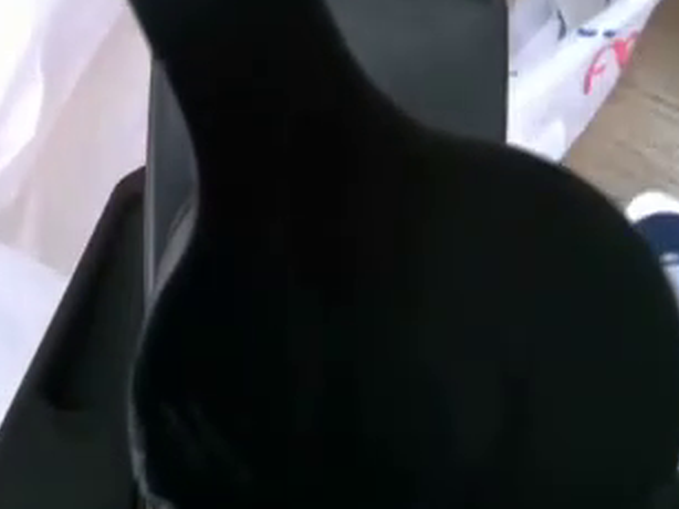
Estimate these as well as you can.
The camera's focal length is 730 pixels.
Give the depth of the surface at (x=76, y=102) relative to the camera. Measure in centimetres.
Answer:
26.1 centimetres.
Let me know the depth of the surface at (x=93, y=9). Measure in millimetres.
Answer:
236 millimetres.
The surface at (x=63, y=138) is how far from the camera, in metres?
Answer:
0.266 metres.
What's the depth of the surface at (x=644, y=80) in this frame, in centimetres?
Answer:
29.1 centimetres.
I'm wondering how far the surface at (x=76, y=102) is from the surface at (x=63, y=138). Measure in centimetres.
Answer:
1.5 centimetres.
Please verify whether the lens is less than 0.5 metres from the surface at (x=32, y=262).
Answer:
Yes.
